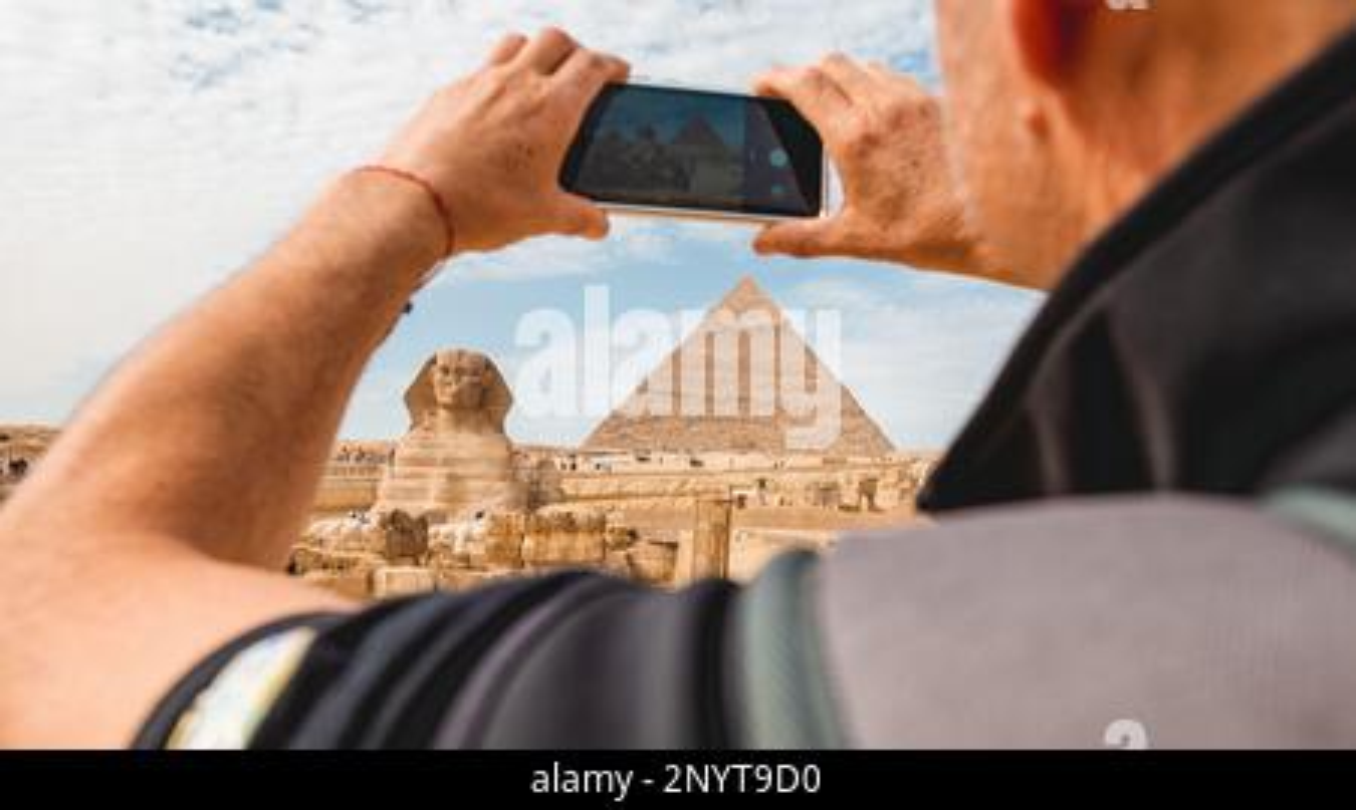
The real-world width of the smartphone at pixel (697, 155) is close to 7.4 cm.
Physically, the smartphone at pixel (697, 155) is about 15.1 cm in length.
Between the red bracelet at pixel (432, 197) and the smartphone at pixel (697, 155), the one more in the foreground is the red bracelet.
